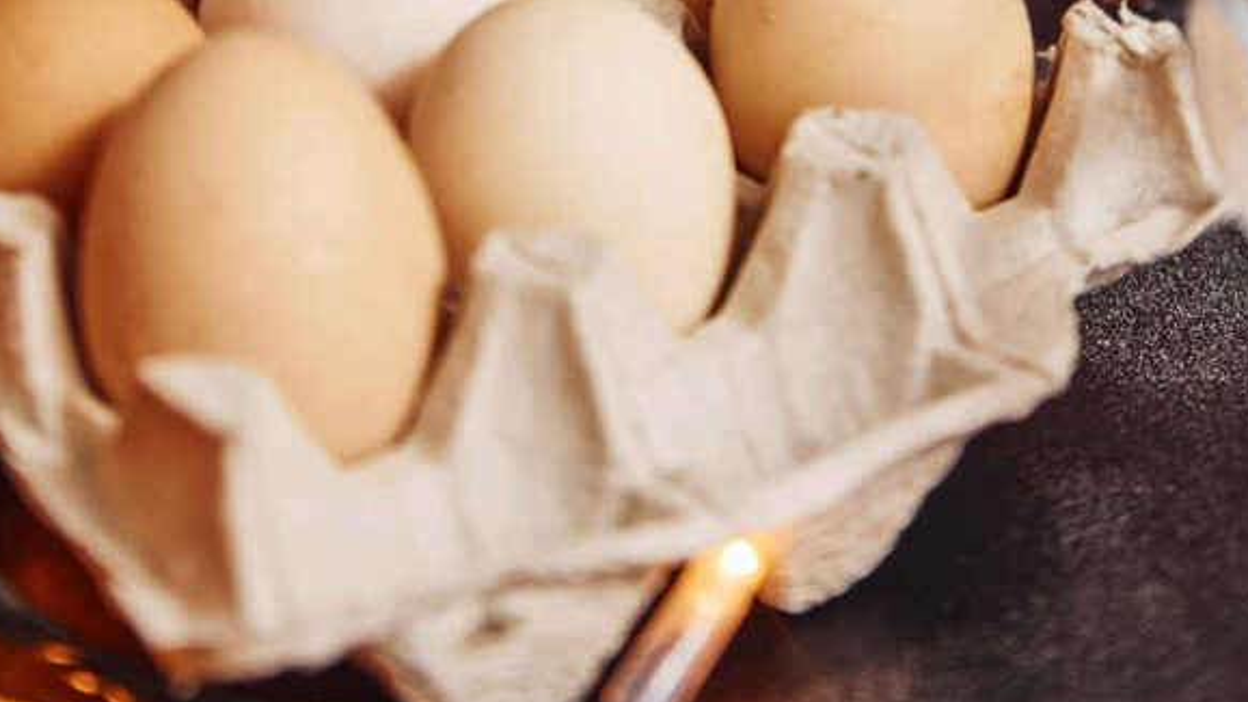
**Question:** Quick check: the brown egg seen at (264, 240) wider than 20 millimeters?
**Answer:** yes

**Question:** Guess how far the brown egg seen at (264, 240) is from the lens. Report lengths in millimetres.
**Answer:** The distance between the lens and the brown egg seen at (264, 240) is 324 millimeters.

